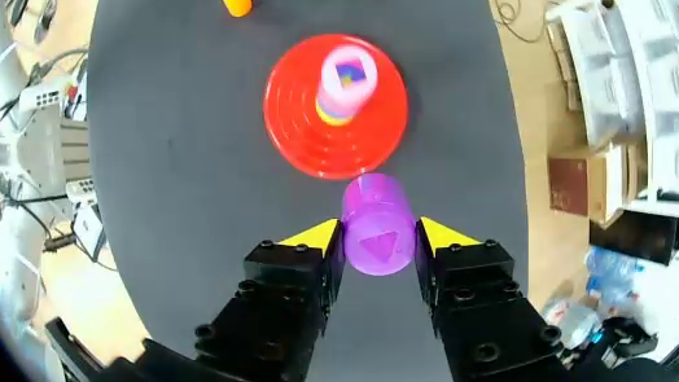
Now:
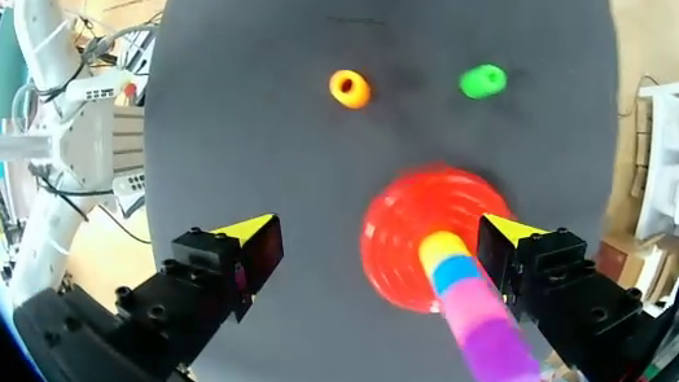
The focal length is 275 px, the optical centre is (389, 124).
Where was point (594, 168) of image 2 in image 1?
[468, 19]
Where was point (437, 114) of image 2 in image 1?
[305, 2]
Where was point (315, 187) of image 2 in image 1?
[221, 86]
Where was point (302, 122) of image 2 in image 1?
[205, 40]
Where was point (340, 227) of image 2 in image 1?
[247, 115]
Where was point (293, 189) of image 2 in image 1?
[205, 95]
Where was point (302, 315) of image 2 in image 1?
[240, 234]
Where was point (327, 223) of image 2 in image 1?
[236, 115]
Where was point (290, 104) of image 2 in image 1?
[196, 31]
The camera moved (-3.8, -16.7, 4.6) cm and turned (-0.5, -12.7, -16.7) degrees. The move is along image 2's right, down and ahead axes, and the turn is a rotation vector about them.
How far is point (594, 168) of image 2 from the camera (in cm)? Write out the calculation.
Same point in image 1: (468, 19)
Lens distortion: too large to triangulate
Estimated depth ≈ 28.9 cm
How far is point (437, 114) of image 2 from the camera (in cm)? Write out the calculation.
Same point in image 1: (305, 2)
Lens distortion: too large to triangulate
Estimated depth ≈ 28.9 cm
